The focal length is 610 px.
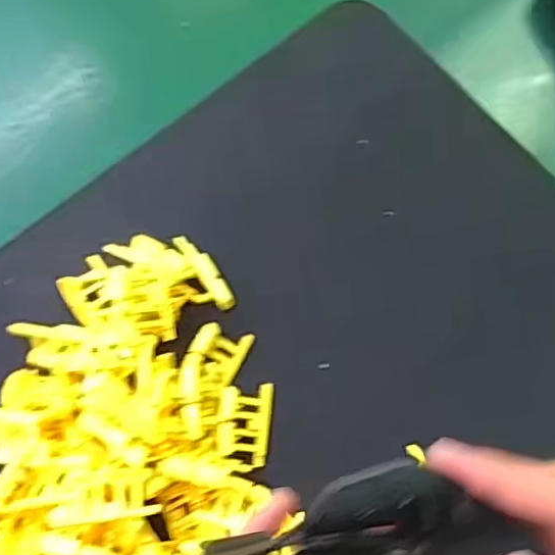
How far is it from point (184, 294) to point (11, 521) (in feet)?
0.48

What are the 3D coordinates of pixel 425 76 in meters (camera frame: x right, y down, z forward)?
(0.099, -0.127, 0.418)

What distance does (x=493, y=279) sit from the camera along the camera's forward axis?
0.42m

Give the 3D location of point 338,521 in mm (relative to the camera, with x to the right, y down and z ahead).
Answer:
(19, 75, 176)

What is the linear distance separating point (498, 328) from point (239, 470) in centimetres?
21.7

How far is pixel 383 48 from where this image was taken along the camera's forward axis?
0.42 meters

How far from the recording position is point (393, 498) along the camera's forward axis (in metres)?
0.18

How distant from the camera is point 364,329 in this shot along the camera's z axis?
0.46 m

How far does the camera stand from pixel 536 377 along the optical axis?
0.40m

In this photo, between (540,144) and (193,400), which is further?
(540,144)

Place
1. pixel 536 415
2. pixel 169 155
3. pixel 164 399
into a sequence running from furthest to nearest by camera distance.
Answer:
1. pixel 169 155
2. pixel 536 415
3. pixel 164 399

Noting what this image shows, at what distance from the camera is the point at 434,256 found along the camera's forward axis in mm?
440

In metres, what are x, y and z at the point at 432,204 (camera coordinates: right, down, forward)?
(0.110, -0.048, 0.436)

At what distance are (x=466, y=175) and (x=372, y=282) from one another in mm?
99

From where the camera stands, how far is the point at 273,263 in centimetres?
46.7

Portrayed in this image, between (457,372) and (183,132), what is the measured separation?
0.829 ft

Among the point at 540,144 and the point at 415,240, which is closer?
the point at 540,144

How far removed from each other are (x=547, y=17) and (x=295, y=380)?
29.7 centimetres

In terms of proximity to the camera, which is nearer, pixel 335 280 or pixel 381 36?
pixel 381 36

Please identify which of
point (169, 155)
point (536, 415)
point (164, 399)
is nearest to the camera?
point (164, 399)

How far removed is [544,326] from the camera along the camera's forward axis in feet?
1.30

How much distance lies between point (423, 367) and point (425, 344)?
0.02 m

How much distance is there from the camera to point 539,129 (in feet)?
1.32
